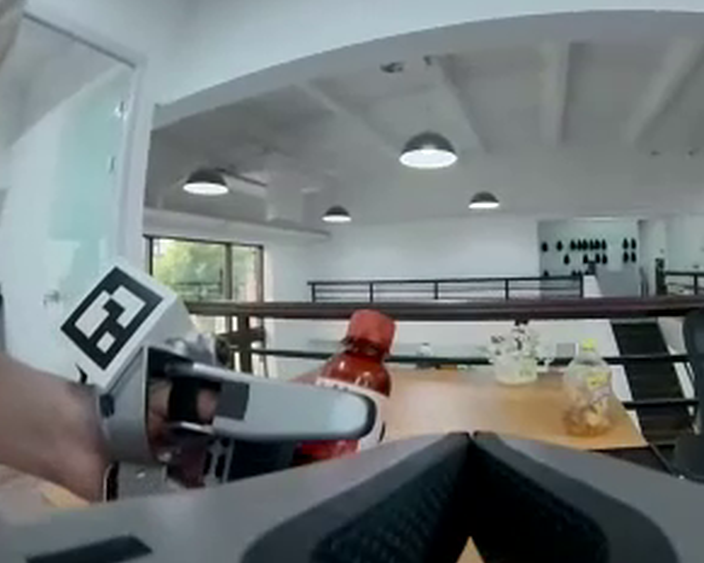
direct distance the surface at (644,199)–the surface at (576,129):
1.754 m.
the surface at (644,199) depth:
4.537 m.
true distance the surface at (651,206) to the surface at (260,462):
6.565 m.
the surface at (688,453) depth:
0.496 m.
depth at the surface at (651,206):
4.480 m.
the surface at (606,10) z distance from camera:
0.939 m.
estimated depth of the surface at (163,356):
0.200 m.
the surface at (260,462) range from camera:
0.215 m.
